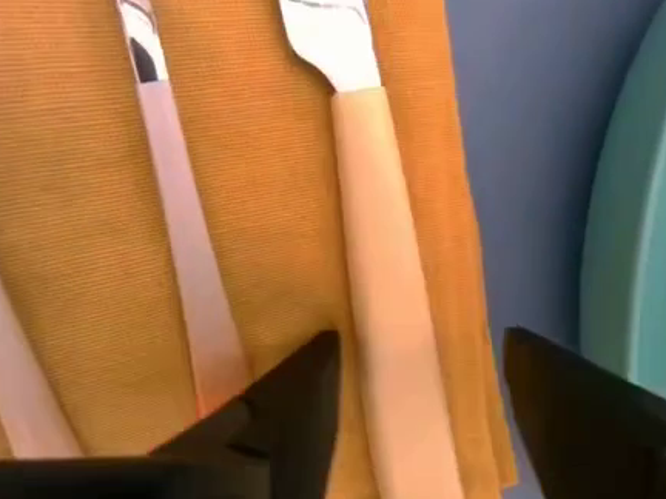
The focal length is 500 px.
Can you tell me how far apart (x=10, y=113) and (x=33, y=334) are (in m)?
0.037

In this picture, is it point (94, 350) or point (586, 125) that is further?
point (586, 125)

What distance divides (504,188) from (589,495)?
7.8cm

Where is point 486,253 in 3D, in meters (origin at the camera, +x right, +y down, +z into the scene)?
(0.040, 0.001, 0.128)

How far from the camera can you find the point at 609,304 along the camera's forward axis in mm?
113

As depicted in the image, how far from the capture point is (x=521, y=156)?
0.419 feet

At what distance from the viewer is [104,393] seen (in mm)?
94

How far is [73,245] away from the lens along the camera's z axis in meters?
0.088

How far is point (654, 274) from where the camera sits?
0.145 meters

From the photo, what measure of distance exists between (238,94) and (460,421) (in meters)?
0.090

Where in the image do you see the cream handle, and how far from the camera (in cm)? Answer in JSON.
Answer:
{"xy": [392, 345], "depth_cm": 10.4}

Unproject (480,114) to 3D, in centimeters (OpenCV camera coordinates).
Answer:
(3.6, -3.3, 12.0)

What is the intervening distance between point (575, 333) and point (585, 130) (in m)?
0.061

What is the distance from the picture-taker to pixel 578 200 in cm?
13.8

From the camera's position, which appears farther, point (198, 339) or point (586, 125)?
point (586, 125)

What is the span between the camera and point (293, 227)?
0.101 meters

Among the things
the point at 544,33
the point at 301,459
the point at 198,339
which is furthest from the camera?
the point at 544,33

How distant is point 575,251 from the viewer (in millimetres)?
141
